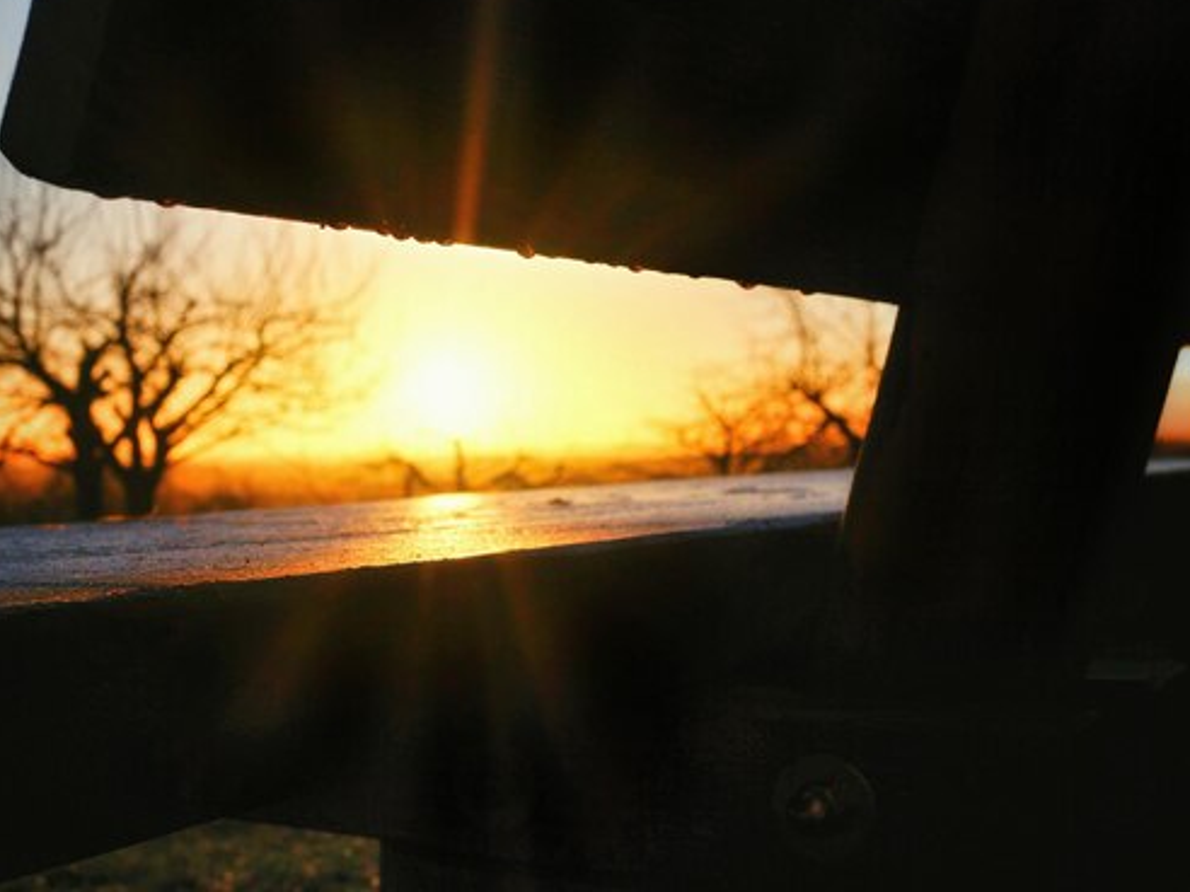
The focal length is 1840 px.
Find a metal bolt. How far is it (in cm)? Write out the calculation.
Position in the image: (823, 806)
Endpoints: (796, 760), (850, 854)
Size in the image = √((850 − 796)² + (854 − 760)²) = 108 px
Actual size ≈ 2.8 cm
Depth = focal length × actual size / size in the image = 1840 × 2.8 / 108 = 47.7 cm
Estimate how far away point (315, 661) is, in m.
0.410
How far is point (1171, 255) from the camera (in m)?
0.473
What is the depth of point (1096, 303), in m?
0.468
